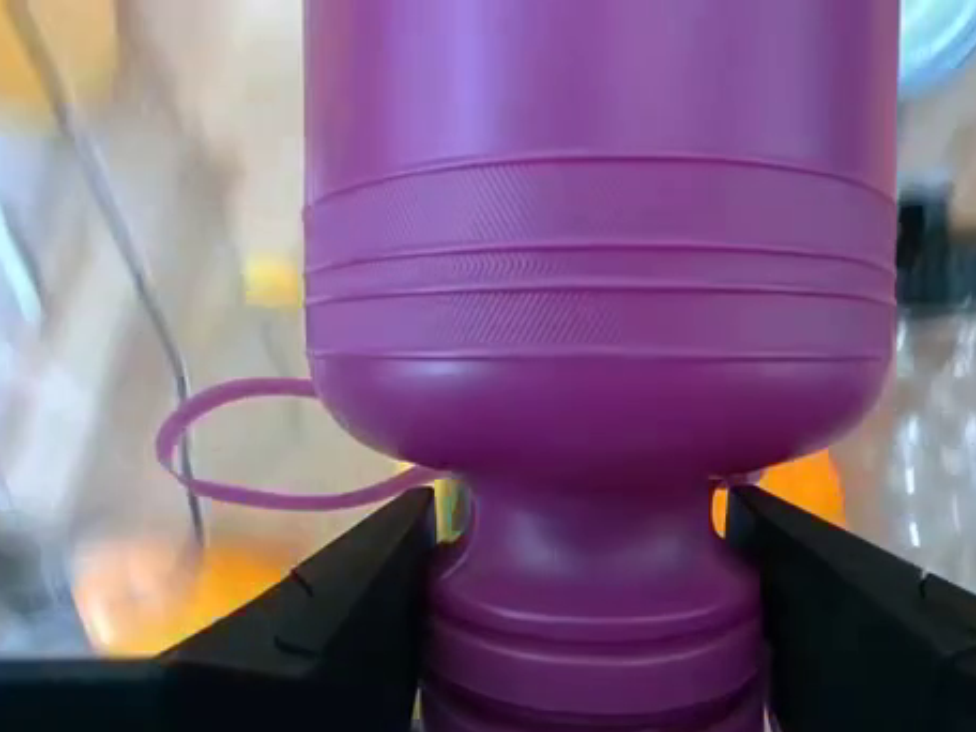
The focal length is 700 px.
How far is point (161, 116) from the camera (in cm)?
26.8
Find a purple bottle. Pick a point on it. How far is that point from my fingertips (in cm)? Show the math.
Where the fingertips would meet: at (590, 512), depth ≈ 11.0 cm
Purple bottle: at (602, 191), depth ≈ 7.0 cm
Forward = object depth − fingertip depth = 7.0 − 11.0 = -4.0 cm
Right of the fingertips ≈ -0.2 cm
Down from the fingertips ≈ -3.9 cm
Straight-line distance = √(forward² + right² + down²) = √((-4.0)² + (-0.2)² + (-3.9)²) = 5.6 cm
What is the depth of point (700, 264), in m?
0.072
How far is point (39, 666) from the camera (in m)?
0.035
